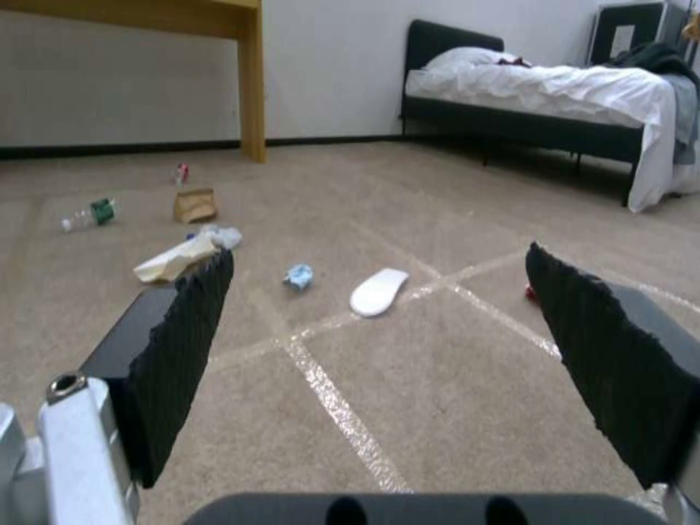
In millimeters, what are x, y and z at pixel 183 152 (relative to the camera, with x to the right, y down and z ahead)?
(-1142, -565, 2414)

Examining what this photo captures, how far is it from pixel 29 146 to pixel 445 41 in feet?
10.824

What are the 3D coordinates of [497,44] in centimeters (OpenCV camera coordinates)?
(161.8, -180.2, 390.3)

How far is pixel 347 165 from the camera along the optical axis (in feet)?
7.975

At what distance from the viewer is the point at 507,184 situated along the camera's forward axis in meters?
2.248

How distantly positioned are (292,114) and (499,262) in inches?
79.72

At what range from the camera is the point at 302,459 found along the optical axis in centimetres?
56.6

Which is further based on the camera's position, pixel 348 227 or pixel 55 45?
pixel 55 45

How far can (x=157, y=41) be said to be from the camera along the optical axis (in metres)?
2.225

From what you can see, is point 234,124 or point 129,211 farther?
point 234,124

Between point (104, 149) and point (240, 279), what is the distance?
1769mm

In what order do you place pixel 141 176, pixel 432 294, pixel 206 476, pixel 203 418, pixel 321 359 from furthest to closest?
pixel 141 176 > pixel 432 294 > pixel 321 359 > pixel 203 418 > pixel 206 476

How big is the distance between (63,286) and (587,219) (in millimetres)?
2130

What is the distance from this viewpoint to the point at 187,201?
137.1 centimetres

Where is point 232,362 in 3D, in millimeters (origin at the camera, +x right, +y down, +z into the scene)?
(-248, 157, 747)

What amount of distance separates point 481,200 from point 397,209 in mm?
528

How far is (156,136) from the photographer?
2330 mm

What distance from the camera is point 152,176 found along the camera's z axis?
187.2cm

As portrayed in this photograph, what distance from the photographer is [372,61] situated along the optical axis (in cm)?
309.2

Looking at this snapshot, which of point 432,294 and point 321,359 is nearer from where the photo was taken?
point 321,359

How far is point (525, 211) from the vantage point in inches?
70.61

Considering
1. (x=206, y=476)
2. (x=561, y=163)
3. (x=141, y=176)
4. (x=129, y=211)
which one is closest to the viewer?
(x=206, y=476)

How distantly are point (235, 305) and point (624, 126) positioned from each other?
2.207 metres
